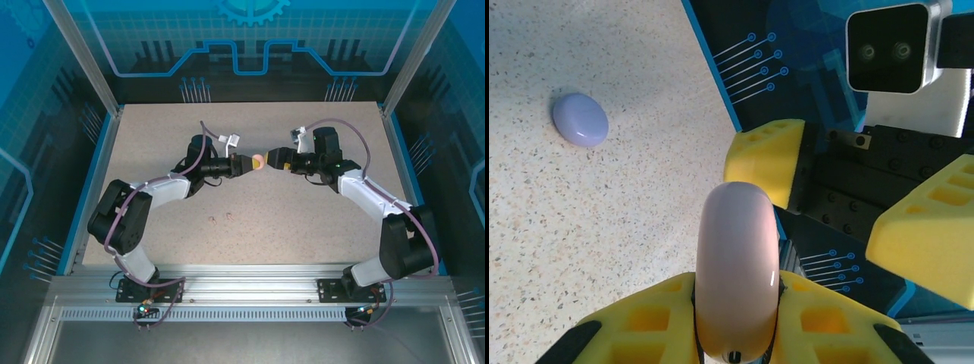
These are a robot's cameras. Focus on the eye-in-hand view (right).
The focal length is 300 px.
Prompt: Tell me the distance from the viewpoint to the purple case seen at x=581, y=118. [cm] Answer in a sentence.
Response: Looking through the camera, the purple case seen at x=581, y=118 is about 25.3 cm away.

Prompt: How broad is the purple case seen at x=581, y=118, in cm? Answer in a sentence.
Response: The width across the purple case seen at x=581, y=118 works out to 4.5 cm.

